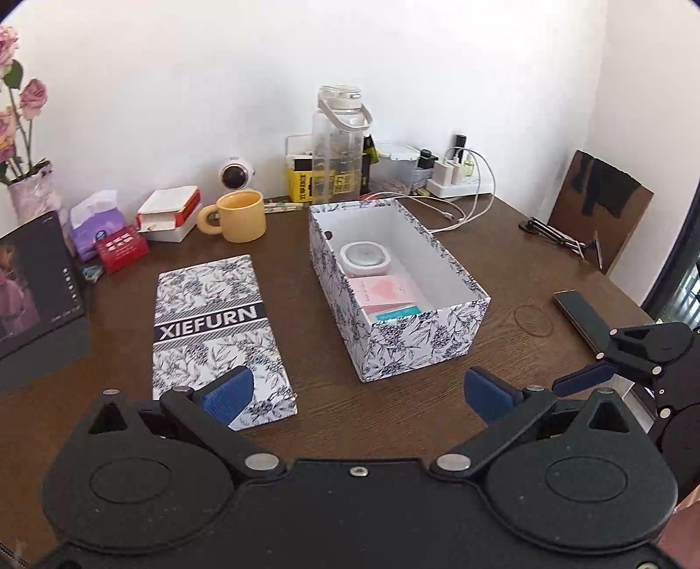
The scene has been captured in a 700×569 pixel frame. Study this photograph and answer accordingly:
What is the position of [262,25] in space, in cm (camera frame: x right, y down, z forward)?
(-20.9, -56.5, 50.8)

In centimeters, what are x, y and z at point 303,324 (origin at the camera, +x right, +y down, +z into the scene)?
(-7.8, 5.0, 45.3)

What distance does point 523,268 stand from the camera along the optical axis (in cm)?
60.6

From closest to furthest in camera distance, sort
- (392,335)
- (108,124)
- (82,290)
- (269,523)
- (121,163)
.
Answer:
(269,523)
(392,335)
(82,290)
(108,124)
(121,163)

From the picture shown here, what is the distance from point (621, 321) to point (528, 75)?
856 millimetres

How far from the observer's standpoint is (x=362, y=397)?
0.368 meters

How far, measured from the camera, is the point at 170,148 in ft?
1.954

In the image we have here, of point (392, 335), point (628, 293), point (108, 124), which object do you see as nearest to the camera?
point (392, 335)

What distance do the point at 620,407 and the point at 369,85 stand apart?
827mm

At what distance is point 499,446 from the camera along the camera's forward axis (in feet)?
0.199

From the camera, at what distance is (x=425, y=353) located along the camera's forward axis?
0.383m

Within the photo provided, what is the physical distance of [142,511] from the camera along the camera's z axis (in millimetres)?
37

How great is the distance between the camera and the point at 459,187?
821 mm

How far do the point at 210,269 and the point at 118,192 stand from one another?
401 millimetres

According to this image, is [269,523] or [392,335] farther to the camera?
[392,335]

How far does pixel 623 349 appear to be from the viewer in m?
0.183

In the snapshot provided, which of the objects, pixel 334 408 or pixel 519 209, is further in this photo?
pixel 519 209

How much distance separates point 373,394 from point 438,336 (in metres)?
0.102

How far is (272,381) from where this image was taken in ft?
1.087

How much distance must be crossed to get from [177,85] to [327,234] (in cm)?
47.8

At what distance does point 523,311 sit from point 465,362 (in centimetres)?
17.1

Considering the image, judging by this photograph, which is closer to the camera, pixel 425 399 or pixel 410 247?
pixel 425 399

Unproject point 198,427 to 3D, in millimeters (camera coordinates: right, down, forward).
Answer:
(-39, 33, 67)
